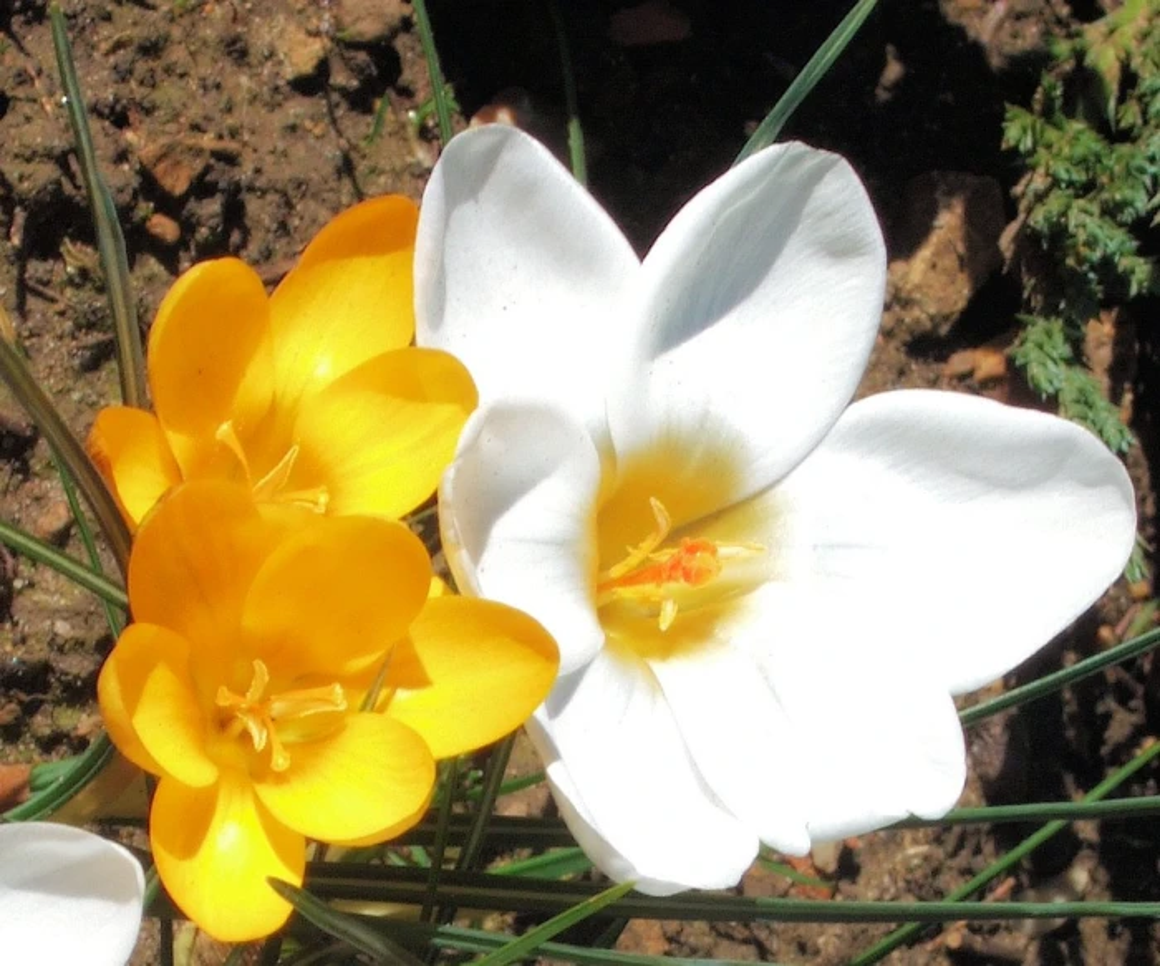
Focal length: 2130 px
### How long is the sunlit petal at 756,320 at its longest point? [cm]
About 4.2 centimetres.

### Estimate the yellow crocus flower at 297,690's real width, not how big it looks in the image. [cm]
About 4.2 centimetres.

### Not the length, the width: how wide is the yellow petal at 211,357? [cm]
About 1.3 centimetres.

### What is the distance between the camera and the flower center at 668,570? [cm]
About 24.9 centimetres.

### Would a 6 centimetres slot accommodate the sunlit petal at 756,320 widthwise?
Yes.

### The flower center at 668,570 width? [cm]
About 2.0 centimetres.

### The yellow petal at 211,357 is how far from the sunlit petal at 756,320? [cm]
About 6.5 centimetres.

